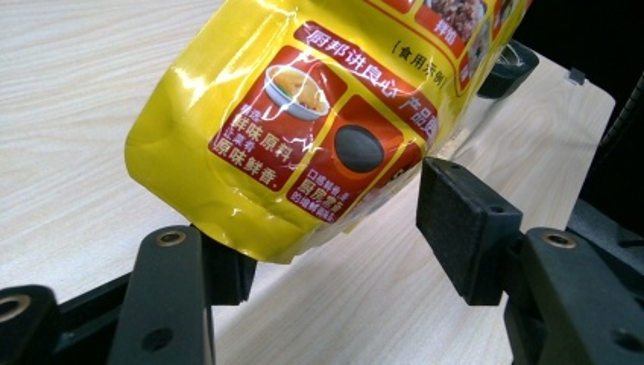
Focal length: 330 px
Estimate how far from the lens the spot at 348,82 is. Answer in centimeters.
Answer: 7 centimeters
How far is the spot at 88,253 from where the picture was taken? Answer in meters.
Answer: 0.15 meters
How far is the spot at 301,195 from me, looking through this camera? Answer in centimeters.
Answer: 7 centimeters
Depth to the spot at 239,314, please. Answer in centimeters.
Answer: 15 centimeters
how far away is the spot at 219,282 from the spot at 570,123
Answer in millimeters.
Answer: 426 millimeters
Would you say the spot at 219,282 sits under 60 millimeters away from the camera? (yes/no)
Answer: no
